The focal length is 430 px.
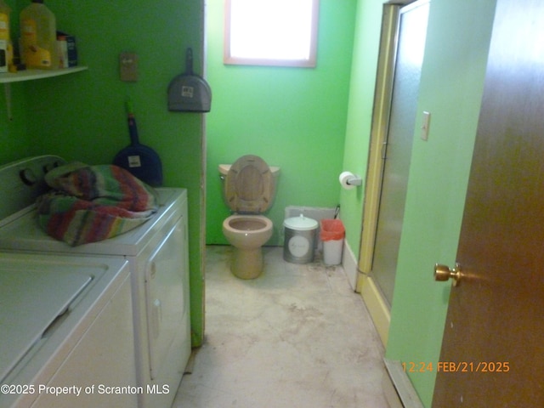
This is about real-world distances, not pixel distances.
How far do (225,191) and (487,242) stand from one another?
2578mm

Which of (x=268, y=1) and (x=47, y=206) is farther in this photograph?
(x=268, y=1)

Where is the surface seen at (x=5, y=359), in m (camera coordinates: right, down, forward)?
(-0.53, 0.31, 0.86)

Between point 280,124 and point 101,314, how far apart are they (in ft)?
8.54

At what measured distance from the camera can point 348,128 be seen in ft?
11.4

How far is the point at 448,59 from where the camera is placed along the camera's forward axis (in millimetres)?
1597

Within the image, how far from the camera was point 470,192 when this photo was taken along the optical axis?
1.14 meters

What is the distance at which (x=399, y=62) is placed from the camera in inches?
99.9

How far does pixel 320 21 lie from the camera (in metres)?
3.32

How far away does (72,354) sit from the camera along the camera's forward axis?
98cm

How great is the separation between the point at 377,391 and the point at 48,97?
2082mm

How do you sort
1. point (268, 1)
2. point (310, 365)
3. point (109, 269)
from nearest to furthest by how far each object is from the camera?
point (109, 269)
point (310, 365)
point (268, 1)

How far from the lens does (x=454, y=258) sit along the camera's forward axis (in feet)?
4.82

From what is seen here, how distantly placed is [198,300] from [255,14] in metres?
2.26

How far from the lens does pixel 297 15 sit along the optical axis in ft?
11.0

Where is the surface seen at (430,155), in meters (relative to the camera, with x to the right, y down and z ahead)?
(0.63, -0.19, 1.71)

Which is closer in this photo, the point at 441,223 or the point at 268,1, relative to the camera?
the point at 441,223

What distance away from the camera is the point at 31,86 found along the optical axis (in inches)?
77.0

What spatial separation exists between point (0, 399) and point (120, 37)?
1.61 m

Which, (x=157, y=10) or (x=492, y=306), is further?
(x=157, y=10)

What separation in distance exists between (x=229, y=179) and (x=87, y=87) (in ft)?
4.96

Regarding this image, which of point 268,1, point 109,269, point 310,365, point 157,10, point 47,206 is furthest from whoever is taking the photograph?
point 268,1

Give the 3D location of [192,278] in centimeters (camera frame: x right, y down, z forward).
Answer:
(-42, 39, 228)
